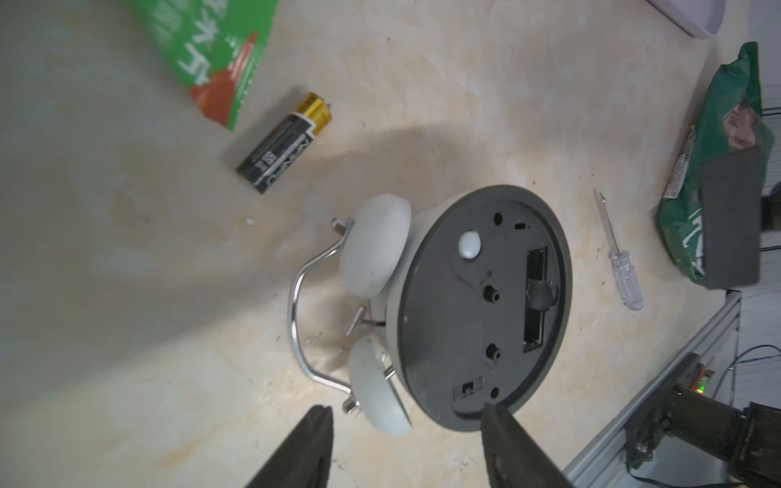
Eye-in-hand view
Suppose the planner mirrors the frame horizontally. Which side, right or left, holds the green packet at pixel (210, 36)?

right

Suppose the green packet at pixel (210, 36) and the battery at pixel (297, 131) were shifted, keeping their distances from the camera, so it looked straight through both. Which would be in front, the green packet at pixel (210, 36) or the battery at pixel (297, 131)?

the green packet

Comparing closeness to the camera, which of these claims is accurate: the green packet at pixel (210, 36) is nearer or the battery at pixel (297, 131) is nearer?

the green packet is nearer

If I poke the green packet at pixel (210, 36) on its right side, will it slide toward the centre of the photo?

no

